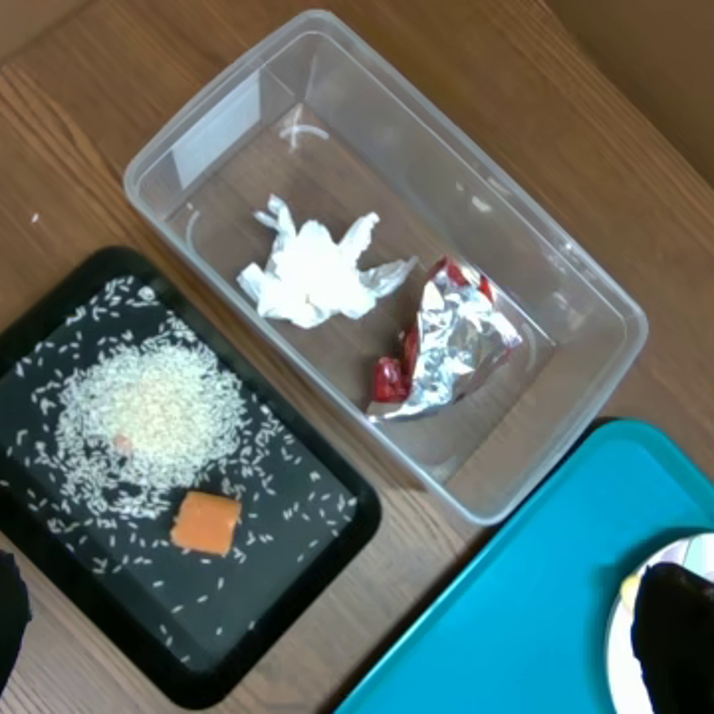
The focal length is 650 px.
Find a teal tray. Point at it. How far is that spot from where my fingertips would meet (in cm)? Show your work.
Where the fingertips would meet: pixel (324, 586), depth ≈ 9.5 cm
Teal tray: pixel (498, 653), depth ≈ 47.4 cm
Ahead = object depth − fingertip depth = 47.4 − 9.5 = 37.9 cm
Right of the fingertips ≈ 12.5 cm
Down from the fingertips ≈ 18.5 cm
Distance = √(ahead² + right² + down²) = √(37.9² + 12.5² + 18.5²) = 44.0 cm
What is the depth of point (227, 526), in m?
0.437
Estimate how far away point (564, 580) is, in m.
0.489
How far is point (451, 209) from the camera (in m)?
0.484
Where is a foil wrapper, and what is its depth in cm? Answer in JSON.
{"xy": [459, 340], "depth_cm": 44.8}
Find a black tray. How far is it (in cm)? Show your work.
Location: (195, 637)
Opposite edges: (8, 329), (297, 618)
Size in the image = √((297 − 8)² + (618 − 329)²) = 409 px
Physical size ≈ 27.7 cm
Distance from the camera = focal length × physical size / size in the image = 650 × 27.7 / 409 = 44.0 cm
